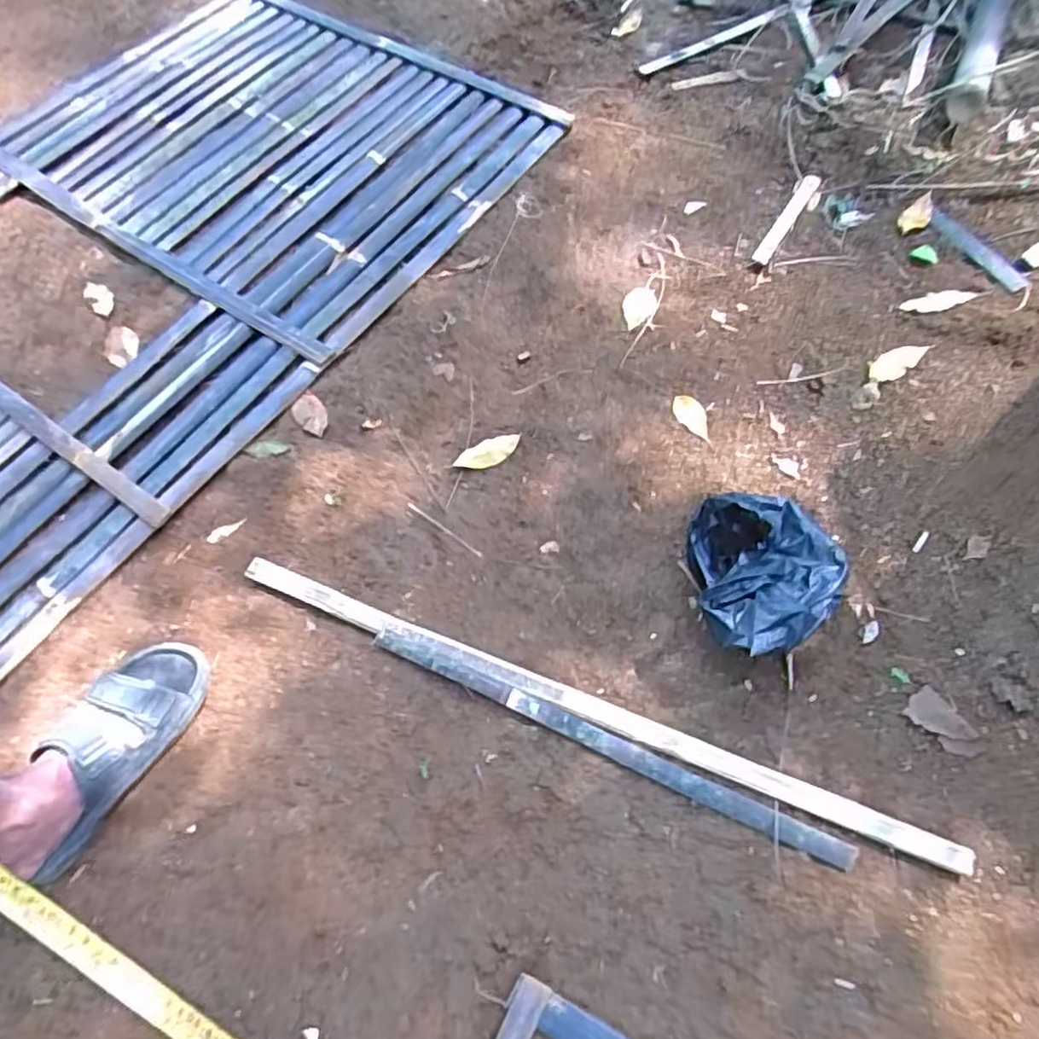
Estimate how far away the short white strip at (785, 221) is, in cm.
116.2
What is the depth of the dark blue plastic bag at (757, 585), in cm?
82.6
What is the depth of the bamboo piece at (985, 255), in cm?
108.0
